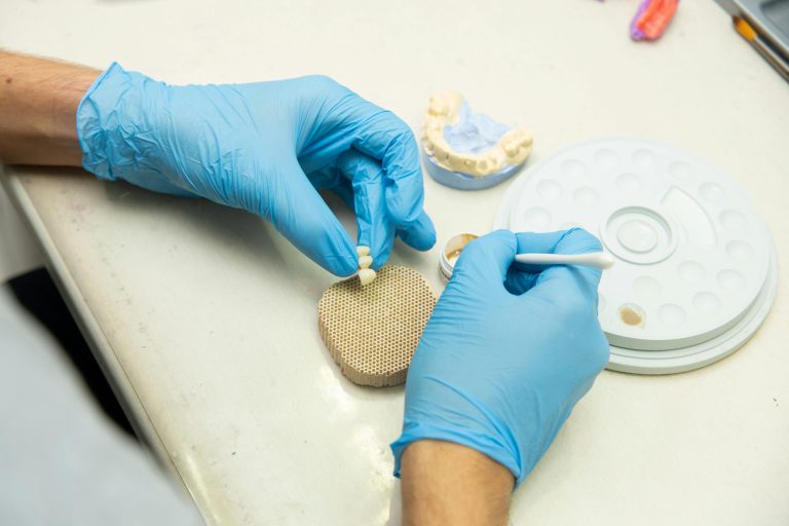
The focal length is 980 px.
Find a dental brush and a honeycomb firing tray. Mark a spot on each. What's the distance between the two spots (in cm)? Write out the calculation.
Dental brush: pixel (568, 259), depth ≈ 50.3 cm
Honeycomb firing tray: pixel (376, 324), depth ≈ 53.3 cm
Offset in the image plane ≈ 10.6 cm
Depth offset = 53.3 - 50.3 = 3.0 cm
Straight-line distance = √(offset in the image plane² + depth offset²) = √(10.6² + 3.0²) = 11.0 cm
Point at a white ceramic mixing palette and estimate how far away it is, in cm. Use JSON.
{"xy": [656, 248], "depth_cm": 56.6}
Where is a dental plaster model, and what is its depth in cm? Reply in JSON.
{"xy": [471, 139], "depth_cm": 60.9}
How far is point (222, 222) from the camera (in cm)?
58.5
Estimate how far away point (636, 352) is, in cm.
54.2
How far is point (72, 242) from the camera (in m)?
0.566
